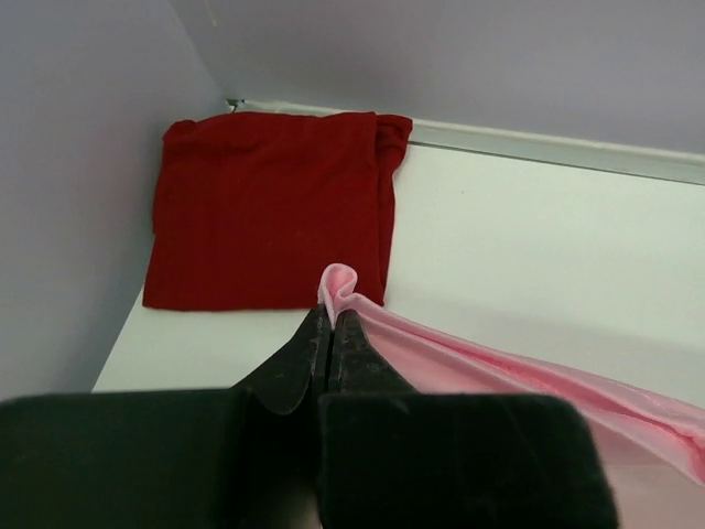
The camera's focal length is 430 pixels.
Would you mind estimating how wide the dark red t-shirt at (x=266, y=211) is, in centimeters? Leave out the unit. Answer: 25.1
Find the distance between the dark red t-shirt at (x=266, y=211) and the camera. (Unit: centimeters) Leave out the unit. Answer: 42.9
